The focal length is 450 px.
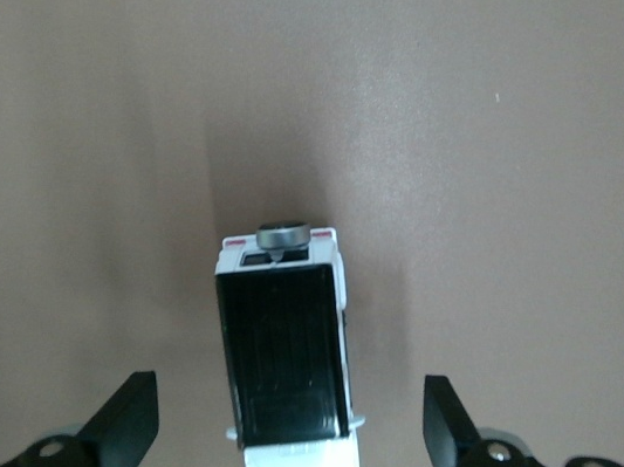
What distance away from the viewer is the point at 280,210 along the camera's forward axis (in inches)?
8.34

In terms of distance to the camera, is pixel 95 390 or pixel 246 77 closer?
pixel 246 77

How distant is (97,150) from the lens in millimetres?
206

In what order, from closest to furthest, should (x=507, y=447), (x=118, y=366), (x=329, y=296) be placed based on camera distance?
(x=507, y=447) → (x=329, y=296) → (x=118, y=366)

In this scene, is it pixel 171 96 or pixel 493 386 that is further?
pixel 493 386

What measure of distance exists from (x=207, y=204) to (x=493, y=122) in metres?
0.138

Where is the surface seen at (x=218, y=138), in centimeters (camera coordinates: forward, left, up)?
(20.6, 4.2, 4.3)

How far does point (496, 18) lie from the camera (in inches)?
7.86

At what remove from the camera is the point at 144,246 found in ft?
0.698

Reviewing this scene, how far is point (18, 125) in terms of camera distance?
20.3 cm

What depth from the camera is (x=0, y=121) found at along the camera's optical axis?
0.665 feet

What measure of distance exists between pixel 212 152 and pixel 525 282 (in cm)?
16.2

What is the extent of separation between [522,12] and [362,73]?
7.8cm

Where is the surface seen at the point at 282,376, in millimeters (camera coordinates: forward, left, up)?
(174, 11, -54)

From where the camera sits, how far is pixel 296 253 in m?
0.176

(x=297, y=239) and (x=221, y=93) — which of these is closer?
(x=297, y=239)

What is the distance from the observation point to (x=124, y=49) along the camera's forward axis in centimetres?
19.9

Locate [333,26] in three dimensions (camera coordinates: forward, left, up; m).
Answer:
(0.199, -0.009, 0.093)

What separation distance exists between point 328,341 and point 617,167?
0.163 meters

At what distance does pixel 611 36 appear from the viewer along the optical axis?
7.95 inches

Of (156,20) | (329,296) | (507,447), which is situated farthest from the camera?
(156,20)

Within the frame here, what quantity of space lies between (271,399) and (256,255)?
0.055 meters

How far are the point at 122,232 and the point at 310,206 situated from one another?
88mm
